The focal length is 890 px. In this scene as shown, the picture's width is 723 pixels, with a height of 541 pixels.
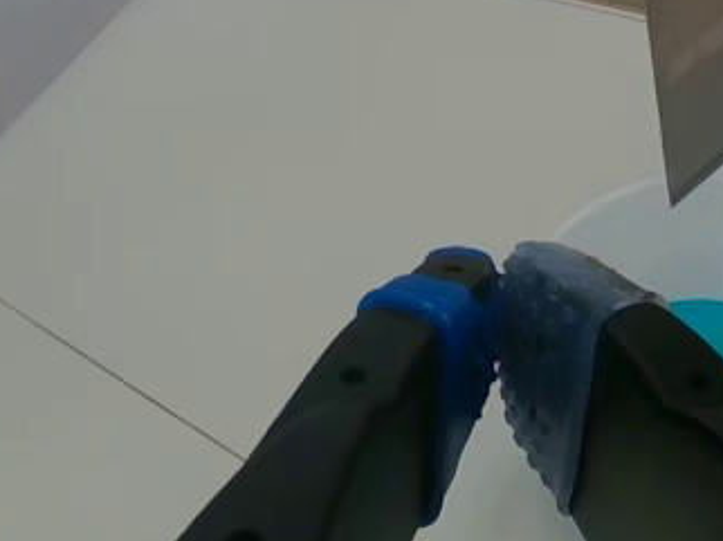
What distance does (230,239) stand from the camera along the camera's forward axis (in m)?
0.39

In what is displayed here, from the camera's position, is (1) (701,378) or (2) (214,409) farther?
(2) (214,409)

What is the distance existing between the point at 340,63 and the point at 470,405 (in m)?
0.34

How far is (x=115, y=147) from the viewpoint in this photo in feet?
1.47

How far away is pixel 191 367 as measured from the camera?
36.0 cm

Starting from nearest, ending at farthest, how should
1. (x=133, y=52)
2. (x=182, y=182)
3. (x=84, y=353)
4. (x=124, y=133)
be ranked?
(x=84, y=353) < (x=182, y=182) < (x=124, y=133) < (x=133, y=52)

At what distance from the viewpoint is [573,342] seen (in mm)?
91

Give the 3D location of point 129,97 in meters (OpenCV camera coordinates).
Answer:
(-0.120, -0.090, 0.465)

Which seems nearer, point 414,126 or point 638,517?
point 638,517

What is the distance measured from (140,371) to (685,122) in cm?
26.8

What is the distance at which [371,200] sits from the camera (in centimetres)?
37.7

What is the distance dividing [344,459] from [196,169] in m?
0.36

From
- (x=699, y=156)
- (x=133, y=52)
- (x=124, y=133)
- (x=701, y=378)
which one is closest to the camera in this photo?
(x=701, y=378)

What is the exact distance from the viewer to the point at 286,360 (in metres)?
0.35

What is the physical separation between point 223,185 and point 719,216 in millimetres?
235

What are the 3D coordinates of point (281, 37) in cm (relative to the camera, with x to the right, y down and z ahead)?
(-4.0, -12.0, 45.5)

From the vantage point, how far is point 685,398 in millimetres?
77

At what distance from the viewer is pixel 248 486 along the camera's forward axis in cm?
7.3

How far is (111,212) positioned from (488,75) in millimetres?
187

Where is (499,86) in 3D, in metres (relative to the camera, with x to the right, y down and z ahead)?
(0.062, -0.082, 0.389)

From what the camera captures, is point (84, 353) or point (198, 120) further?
point (198, 120)

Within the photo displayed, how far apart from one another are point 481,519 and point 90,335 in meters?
0.19

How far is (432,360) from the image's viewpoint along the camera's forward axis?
3.83 inches
